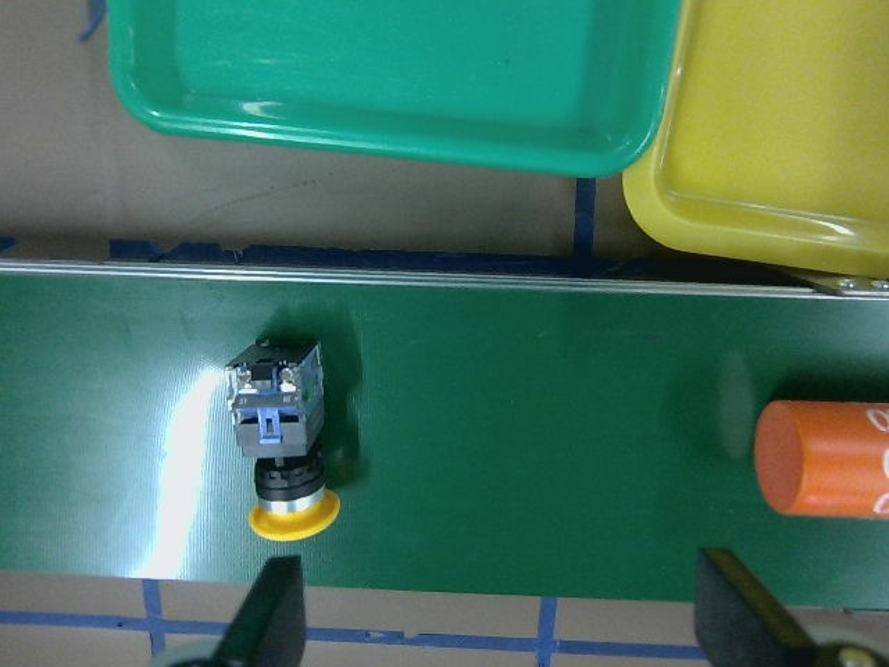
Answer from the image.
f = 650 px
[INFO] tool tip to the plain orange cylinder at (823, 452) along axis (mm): 94
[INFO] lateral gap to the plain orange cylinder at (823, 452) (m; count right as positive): +0.135
